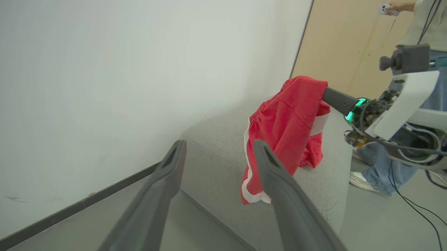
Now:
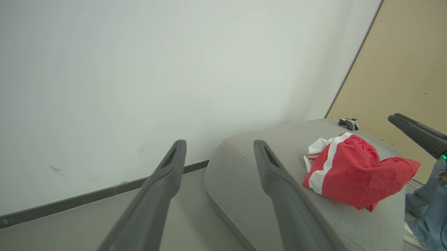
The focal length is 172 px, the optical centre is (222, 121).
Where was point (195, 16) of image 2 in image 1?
[123, 10]
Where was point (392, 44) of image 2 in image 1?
[334, 9]
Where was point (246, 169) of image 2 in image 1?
[205, 155]
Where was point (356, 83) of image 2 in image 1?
[307, 51]
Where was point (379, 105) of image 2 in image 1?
[330, 69]
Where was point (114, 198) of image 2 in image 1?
[85, 211]
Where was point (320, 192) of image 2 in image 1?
hidden
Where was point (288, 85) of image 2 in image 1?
[243, 64]
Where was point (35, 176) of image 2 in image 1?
out of view
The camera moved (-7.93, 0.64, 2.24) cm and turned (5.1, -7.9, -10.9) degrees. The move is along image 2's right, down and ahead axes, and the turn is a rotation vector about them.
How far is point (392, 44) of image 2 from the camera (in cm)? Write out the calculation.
Match in image 1: (334, 9)
Lens distortion: too large to triangulate
Depth ≈ 139.1 cm
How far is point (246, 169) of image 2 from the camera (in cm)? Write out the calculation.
Match in image 1: (205, 155)
Lens distortion: small
With the camera's turn undone = (205, 155) rotated by (-5.1, 7.9, 10.9) degrees = (221, 169)
Disparity in x = 221 − 246 = -25 px
Pixels from centre = 221 − 222 = -1 px
Depth = (focal length × move right − pixels from centre × move ahead) ÷ disparity = (172 × (-7.93) − (-1) × 2.24) ÷ (-25) = (-1363.96 − (-2.24)) ÷ (-25) = -1361.72 ÷ (-25) = 54.5 cm
